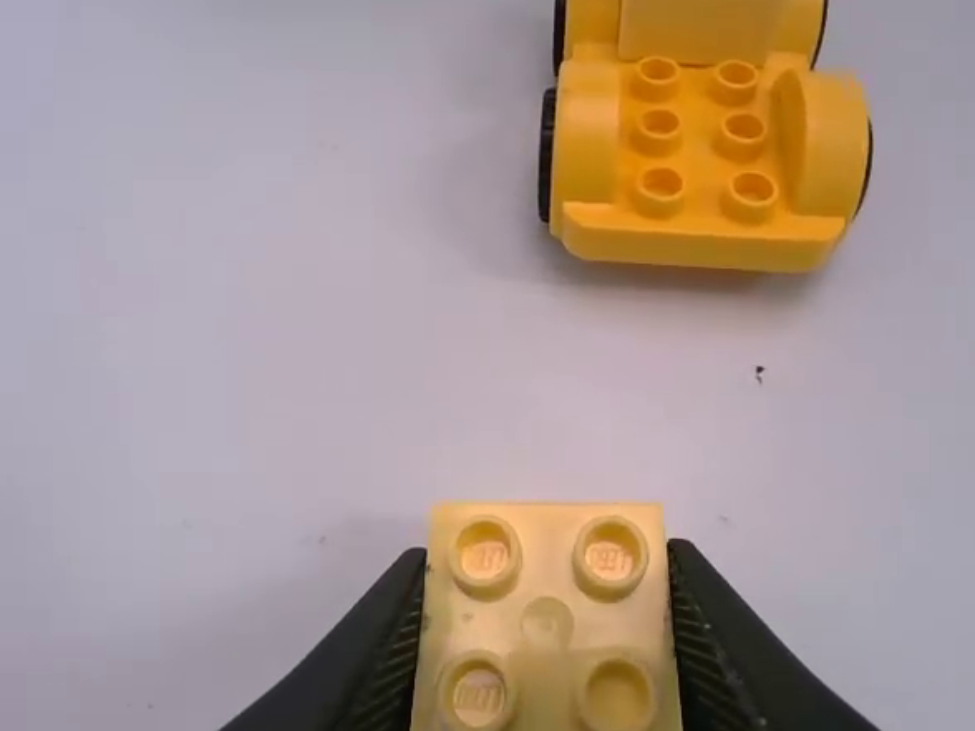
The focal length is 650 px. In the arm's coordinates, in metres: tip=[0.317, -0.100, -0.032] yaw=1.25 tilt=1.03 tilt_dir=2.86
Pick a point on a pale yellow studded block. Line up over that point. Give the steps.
Pale yellow studded block: pixel (548, 642)
Spot straight below the gripper: (548, 580)
Offset right in the picture ~ 0.001 m
Offset up in the picture ~ -0.009 m
Picture right, in the arm's axes = (cos(yaw), sin(yaw)) = (cos(1.25), sin(1.25)) = (0.315, 0.949)
Picture up, in the arm's axes = (-sin(yaw), cos(yaw)) = (-0.949, 0.315)
Move = offset right * picture right + offset up * picture up = 0.001 * (0.315, 0.949) + (-0.009) * (-0.949, 0.315) = (0.009, -0.002) m
Goal = tip + move = (0.317, -0.100) + (0.009, -0.002) = (0.326, -0.102) m
Distance to move = sqrt(0.009**2 + (-0.002)**2) = 0.009 m
Lined up to begin with (within 0.02 m)? 0.009 < 0.02, so yes
